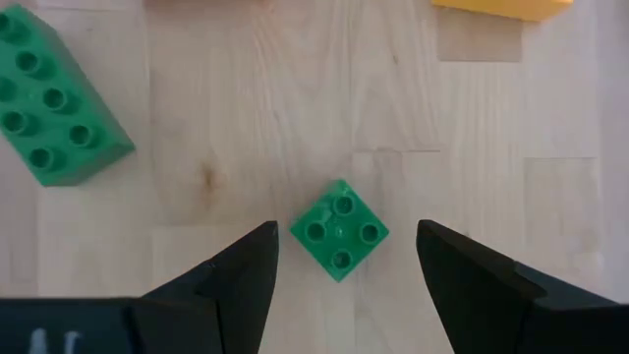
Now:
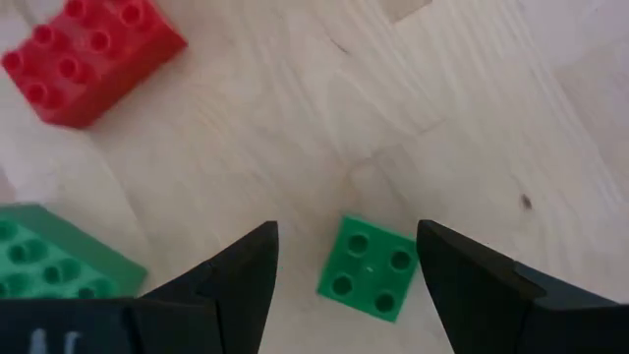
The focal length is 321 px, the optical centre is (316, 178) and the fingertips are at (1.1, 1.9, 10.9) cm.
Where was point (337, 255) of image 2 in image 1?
[321, 206]
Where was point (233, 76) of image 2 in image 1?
[300, 27]
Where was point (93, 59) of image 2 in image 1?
out of view
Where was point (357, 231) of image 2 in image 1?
[348, 195]
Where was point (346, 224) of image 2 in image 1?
[340, 187]
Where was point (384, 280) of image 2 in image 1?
[350, 244]
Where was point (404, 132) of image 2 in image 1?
[408, 144]
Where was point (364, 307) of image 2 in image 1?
[321, 257]
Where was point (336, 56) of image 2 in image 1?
[387, 61]
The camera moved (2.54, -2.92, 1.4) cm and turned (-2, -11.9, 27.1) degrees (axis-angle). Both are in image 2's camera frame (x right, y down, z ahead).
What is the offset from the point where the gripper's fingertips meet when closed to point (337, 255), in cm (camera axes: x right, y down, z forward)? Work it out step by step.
Same point in image 1: (321, 206)
Lens distortion: small
Without the rotation = (321, 206) rotated by (2, 11.9, -27.1) degrees = (396, 174)
Shift in y = 174 - 255 = -81 px
Pixels from centre = 174 - 178 = -4 px
Depth = (focal length * move down - pixels from centre * move ahead) / shift = (321 * (-2.92) - (-4) * 1.4) / (-81) = (-937.32 - (-5.6)) / (-81) = -931.72 / (-81) = 11.5 cm
Right of the camera = (x - centre x) * depth / focal length = (337 - 316) * 11.5 / 321 = 0.8 cm
Down from the camera = (y - centre y) * depth / focal length = (255 - 178) * 11.5 / 321 = 2.8 cm
Offset = (right, down, depth) - fingertips = (0.8, 2.8, 11.5) - (1.1, 1.9, 10.9) = (-0.3, 0.9, 0.6) cm
Between the fingers? maybe
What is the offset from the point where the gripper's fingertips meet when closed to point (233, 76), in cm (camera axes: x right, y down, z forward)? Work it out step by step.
Same point in image 1: (300, 27)
Lens distortion: small
Without the rotation = (300, 27) rotated by (2, 11.9, -27.1) degrees = (294, 24)
Shift in x = 294 - 233 = 61 px
Pixels from centre = 294 - 316 = -22 px
Depth = (focal length * move right - pixels from centre * move ahead) / shift = (321 * 2.54 - (-22) * 1.4) / 61 = (815.34 - (-30.8)) / 61 = 846.14 / 61 = 13.9 cm
Right of the camera = (x - centre x) * depth / focal length = (233 - 316) * 13.9 / 321 = -3.6 cm
Down from the camera = (y - centre y) * depth / focal length = (76 - 178) * 13.9 / 321 = -4.4 cm
Offset = (right, down, depth) - fingertips = (-3.6, -4.4, 13.9) - (1.1, 1.9, 10.9) = (-4.7, -6.3, 3.0) cm
Between the fingers? no
